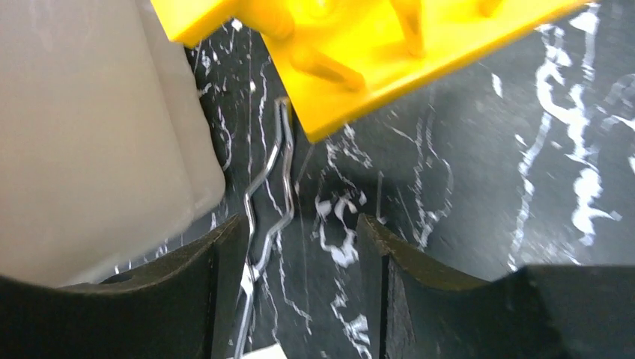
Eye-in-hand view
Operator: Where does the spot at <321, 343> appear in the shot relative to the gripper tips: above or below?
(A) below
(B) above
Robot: (A) below
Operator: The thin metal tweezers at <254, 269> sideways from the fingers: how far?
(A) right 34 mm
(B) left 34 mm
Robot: (B) left 34 mm
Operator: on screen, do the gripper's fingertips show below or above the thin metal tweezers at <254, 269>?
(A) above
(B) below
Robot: (A) above
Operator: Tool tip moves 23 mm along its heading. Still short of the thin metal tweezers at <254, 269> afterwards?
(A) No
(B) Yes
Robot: (A) No
